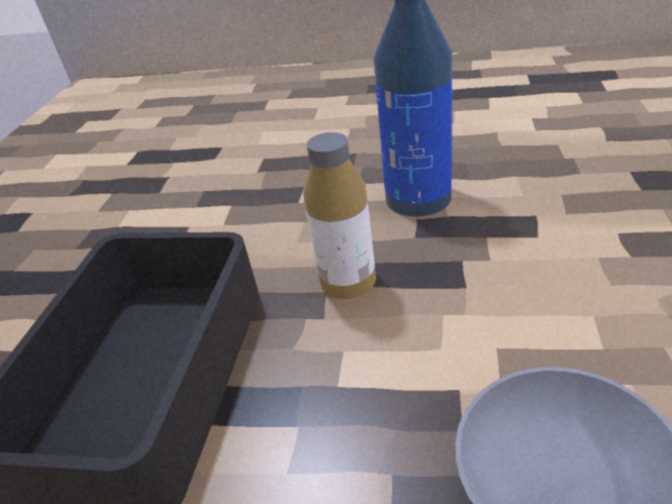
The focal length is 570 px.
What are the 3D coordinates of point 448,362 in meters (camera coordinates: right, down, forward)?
(0.082, 0.080, 0.406)

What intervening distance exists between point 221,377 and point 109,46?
75.6 cm

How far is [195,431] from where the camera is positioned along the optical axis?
1.200ft

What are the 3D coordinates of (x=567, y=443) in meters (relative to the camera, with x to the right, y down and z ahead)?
(0.142, 0.118, 0.338)

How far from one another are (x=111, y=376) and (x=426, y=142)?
1.066 ft

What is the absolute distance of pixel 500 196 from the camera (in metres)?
0.56

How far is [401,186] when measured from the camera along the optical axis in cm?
54.0

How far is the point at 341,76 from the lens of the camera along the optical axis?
87.1 cm

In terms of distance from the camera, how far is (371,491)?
336 mm

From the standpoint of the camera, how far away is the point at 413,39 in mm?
461

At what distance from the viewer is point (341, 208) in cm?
41.9

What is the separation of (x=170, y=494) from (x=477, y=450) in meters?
0.18

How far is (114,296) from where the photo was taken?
493 millimetres

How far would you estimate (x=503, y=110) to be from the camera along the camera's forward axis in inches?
28.12

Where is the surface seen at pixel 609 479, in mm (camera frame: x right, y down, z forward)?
(159, 132, 317)

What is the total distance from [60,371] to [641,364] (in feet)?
1.37

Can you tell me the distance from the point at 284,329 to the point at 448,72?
0.26 meters
